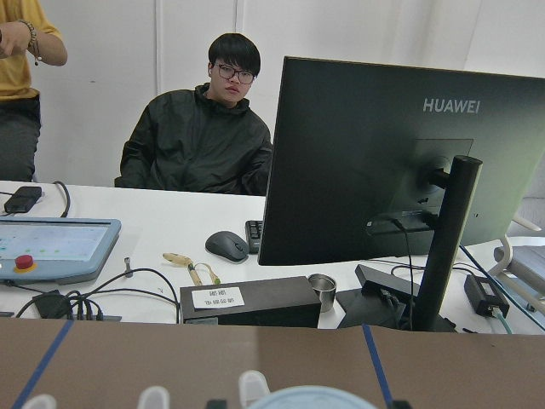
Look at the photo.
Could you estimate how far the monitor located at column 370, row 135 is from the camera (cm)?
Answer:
55.7 centimetres
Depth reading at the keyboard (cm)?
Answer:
98.4 centimetres
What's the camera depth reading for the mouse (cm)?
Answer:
87.8 centimetres
